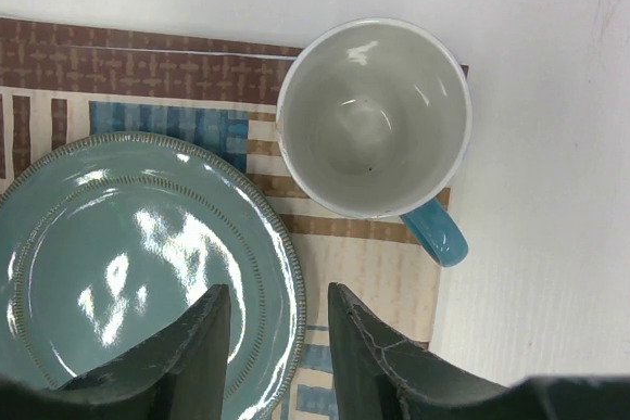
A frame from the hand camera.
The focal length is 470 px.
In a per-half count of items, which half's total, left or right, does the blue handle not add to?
left
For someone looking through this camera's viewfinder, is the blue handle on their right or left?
right
